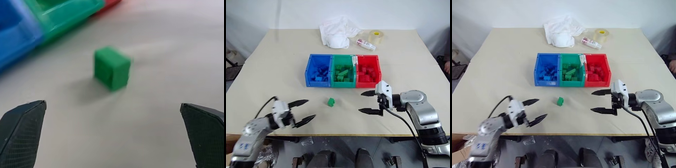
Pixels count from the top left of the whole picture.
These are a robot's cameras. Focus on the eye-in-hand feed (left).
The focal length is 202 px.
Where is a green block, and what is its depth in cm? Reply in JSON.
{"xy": [111, 68], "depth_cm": 16.9}
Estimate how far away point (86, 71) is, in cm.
21.0
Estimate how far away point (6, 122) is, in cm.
7.0
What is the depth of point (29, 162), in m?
0.08
